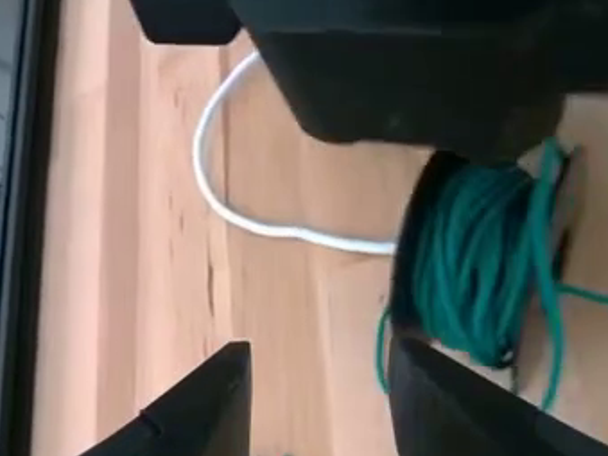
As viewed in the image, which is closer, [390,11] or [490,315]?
[390,11]

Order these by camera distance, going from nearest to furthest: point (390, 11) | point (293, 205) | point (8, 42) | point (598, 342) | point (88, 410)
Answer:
point (390, 11) < point (598, 342) < point (293, 205) < point (88, 410) < point (8, 42)

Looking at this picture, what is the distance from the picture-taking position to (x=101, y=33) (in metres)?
0.376

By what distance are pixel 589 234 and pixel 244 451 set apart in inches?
5.77

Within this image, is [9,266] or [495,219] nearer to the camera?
[495,219]

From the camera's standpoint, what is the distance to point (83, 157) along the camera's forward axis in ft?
1.140

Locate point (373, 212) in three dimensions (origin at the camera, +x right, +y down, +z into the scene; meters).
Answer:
(0.027, -0.006, 0.234)

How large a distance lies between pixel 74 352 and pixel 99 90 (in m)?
0.161

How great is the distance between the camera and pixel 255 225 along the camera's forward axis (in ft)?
0.843

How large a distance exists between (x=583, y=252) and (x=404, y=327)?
7.3 cm

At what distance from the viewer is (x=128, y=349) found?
0.924 ft

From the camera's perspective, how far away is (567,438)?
0.066 m

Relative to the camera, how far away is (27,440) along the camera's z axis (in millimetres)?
298

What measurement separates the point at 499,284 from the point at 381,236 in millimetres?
79

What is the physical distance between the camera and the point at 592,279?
0.186m

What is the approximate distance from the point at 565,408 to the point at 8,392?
10.59 inches

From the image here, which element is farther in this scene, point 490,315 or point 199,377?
point 490,315

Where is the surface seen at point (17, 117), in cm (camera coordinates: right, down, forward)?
(-18.6, -7.1, 37.0)

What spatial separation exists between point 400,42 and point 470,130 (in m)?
0.022

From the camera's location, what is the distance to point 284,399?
0.230 m

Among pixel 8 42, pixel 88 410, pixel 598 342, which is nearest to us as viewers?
pixel 598 342

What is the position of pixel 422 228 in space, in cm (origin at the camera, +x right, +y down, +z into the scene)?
(3.2, 0.0, 16.0)

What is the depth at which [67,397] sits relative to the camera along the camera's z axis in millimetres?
295
